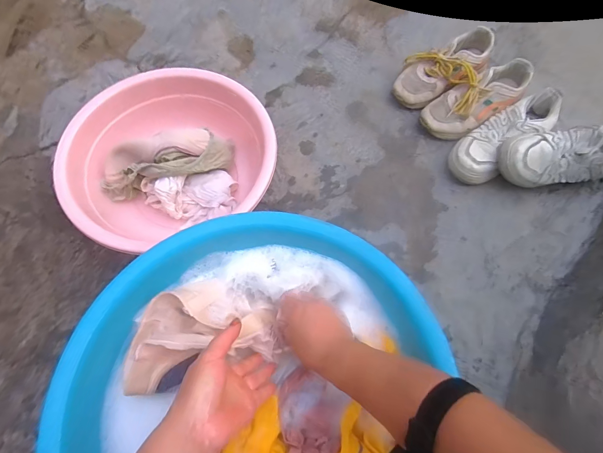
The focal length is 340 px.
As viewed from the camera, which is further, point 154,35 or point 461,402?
point 154,35

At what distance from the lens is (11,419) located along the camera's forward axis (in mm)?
517

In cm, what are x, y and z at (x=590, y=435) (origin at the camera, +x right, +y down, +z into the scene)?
(32.5, 23.5, 38.1)

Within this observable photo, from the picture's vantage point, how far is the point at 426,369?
12.64 inches

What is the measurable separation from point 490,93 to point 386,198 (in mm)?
304

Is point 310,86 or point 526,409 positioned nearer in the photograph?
point 526,409

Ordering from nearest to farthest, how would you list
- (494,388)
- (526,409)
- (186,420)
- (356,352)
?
1. (186,420)
2. (356,352)
3. (526,409)
4. (494,388)

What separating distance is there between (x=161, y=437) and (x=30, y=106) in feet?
2.579

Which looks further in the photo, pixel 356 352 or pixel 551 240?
pixel 551 240

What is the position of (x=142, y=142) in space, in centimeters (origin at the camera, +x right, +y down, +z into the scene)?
(-26.4, -13.9, 56.3)

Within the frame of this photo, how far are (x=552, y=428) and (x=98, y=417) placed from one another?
56.0 centimetres

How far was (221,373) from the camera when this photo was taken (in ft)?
1.119

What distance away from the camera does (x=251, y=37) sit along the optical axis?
82.9cm

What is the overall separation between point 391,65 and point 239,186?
478mm

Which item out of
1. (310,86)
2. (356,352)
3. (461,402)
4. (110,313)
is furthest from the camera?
(310,86)

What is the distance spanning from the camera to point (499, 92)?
0.690m

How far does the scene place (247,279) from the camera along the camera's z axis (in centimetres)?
48.6

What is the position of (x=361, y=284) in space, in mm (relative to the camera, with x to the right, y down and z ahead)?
(84, 81, 473)

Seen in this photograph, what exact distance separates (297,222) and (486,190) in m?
0.438

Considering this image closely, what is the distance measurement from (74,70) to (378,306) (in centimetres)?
85.1

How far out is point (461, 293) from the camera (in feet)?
1.960

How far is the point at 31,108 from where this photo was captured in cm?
73.9

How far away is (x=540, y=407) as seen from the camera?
460mm
